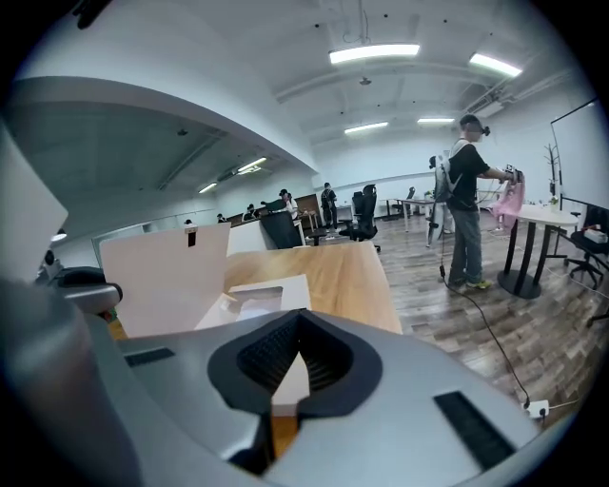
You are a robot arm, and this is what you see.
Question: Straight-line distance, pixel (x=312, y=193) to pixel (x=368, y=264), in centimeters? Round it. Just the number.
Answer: 493

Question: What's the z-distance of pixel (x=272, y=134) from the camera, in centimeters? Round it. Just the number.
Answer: 202

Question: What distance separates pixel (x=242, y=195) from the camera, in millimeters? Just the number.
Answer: 5618

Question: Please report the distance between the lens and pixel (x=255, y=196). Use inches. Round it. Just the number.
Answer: 218

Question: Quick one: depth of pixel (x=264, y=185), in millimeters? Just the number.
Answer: 5351

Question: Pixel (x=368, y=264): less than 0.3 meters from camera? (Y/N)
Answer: N

